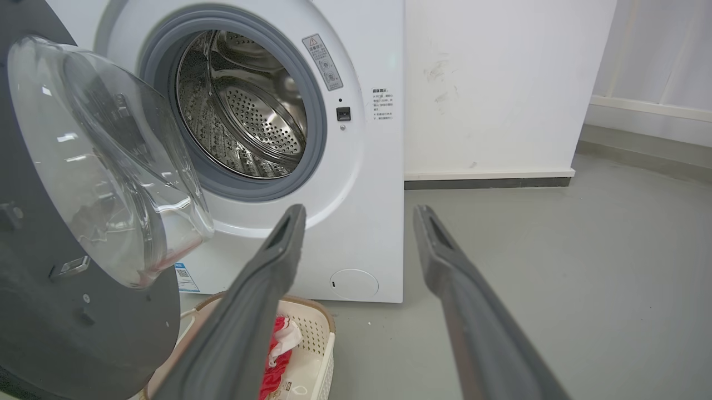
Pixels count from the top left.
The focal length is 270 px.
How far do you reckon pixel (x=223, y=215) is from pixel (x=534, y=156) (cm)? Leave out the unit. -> 106.3
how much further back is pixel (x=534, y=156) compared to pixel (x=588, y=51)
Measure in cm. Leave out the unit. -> 19.5
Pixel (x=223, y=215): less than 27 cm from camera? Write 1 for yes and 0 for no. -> 0
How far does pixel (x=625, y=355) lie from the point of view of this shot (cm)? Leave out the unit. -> 52.5
